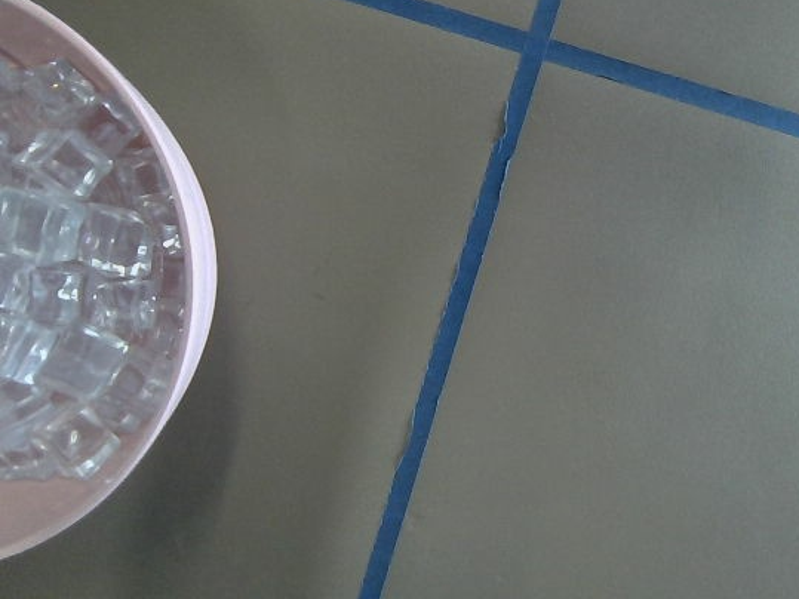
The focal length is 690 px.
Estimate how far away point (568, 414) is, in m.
0.32
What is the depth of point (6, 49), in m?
0.26
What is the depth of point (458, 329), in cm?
31.9
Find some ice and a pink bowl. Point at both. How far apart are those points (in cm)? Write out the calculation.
Ice: pixel (116, 243), depth ≈ 26.4 cm
Pink bowl: pixel (37, 510), depth ≈ 24.1 cm
Difference in the image plane ≈ 9.6 cm
Depth difference = 26.4 − 24.1 = 2.3 cm
Straight-line distance = √(difference in the image plane² + depth difference²) = √(9.6² + 2.3²) = 9.9 cm
